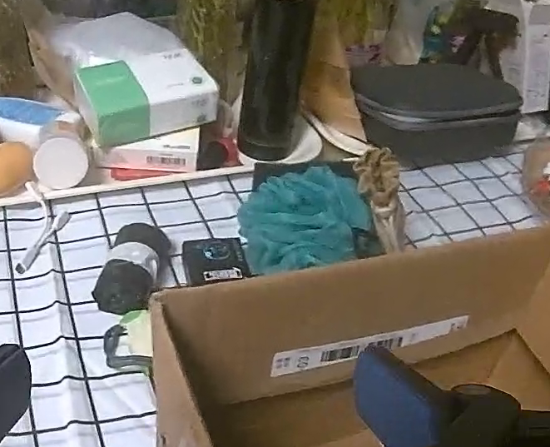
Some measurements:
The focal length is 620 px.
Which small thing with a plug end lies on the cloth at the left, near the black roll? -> a white cable
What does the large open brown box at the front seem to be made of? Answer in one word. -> cardboard
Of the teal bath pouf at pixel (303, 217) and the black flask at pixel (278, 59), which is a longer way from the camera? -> The black flask
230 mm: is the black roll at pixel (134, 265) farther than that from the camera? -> Yep
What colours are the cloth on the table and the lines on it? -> white with black lines
